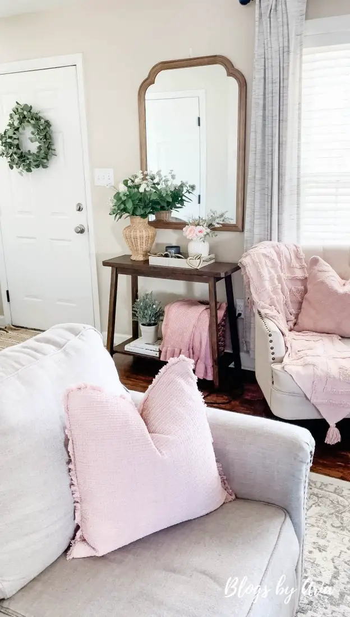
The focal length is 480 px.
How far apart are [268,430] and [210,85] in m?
2.32

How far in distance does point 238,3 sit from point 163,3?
501 mm

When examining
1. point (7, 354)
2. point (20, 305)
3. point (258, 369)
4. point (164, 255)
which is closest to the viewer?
point (7, 354)

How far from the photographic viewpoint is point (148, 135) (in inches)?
126

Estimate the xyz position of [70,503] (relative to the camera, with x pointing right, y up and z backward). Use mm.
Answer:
(-238, -443, -1103)

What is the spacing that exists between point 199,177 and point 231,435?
211cm

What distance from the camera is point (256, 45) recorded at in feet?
8.71

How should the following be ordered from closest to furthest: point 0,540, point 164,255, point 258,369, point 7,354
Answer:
point 0,540
point 7,354
point 258,369
point 164,255

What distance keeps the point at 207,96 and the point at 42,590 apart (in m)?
2.74

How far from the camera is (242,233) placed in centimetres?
304

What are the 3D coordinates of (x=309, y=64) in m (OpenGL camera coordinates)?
(0.75, 1.36, -2.70)

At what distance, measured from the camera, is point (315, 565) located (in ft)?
5.29

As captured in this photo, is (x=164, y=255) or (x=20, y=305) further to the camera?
(x=20, y=305)

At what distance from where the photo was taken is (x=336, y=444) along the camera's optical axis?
2.35 metres

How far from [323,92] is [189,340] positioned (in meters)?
1.60

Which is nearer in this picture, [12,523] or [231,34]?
[12,523]

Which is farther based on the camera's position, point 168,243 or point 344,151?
point 168,243

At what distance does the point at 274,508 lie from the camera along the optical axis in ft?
4.15

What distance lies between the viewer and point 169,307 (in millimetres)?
3020

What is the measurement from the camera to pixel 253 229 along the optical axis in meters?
2.87

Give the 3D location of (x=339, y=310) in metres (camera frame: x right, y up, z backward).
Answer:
(0.84, -0.01, -2.48)

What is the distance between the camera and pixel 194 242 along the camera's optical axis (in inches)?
116

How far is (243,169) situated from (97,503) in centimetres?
233
